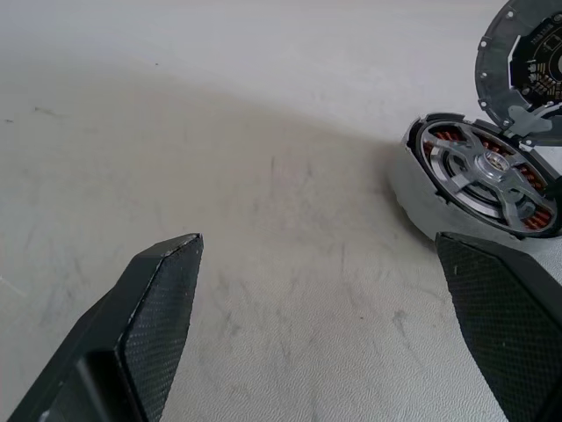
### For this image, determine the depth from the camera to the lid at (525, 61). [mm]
About 181 millimetres

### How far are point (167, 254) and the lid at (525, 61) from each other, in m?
About 0.208 metres

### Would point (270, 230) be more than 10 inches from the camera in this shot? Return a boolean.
False

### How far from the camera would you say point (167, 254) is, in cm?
About 7.9 centimetres

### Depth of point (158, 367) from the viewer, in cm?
About 7.0 centimetres

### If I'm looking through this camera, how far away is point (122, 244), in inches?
About 5.9 inches

